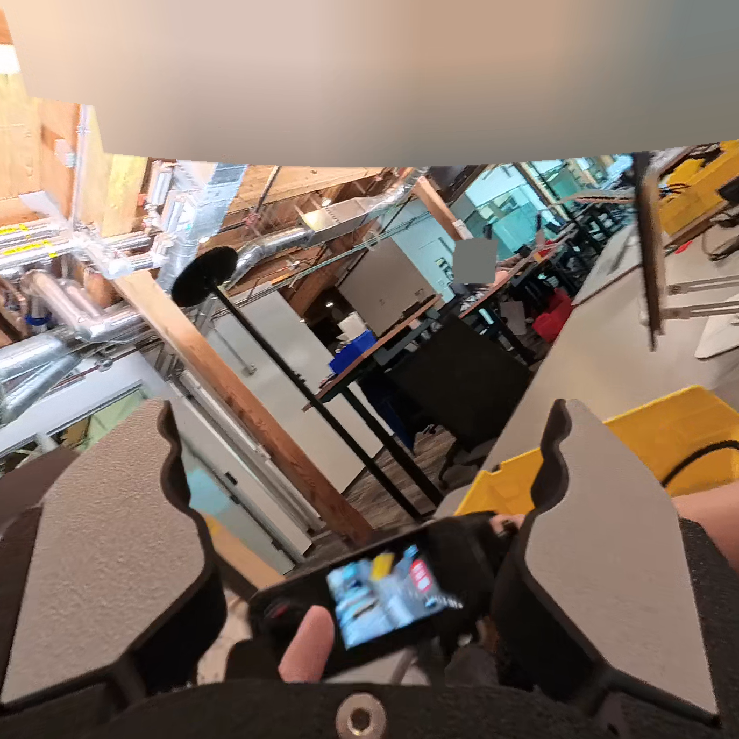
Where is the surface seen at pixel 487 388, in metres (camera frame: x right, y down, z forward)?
(0.438, 0.082, 1.618)

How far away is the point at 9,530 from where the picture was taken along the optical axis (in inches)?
2.91

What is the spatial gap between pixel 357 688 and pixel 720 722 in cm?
4.5

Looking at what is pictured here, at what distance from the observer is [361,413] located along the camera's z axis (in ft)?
9.331

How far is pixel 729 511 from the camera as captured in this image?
215mm

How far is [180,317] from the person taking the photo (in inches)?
128.49

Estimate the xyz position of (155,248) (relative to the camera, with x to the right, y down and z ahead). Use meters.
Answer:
(-1.465, -0.801, 3.076)

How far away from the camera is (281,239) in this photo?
4.828 metres

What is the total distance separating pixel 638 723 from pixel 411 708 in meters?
0.029

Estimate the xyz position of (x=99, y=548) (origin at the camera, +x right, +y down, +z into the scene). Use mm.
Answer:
(-46, 31, 70)

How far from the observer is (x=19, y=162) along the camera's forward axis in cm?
287.7

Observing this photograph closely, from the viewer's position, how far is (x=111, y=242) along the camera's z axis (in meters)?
3.067

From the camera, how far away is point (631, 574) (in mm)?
68

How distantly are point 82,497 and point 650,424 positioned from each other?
1.664 feet

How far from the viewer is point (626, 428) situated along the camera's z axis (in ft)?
1.516

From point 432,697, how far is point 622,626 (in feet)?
0.105
